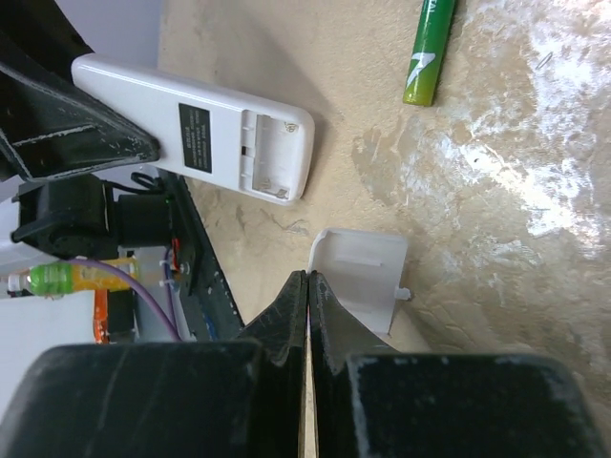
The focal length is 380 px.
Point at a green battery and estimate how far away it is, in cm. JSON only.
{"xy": [435, 16], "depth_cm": 12.1}
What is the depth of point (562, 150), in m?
0.10
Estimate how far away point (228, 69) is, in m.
0.31
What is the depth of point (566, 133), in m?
0.10
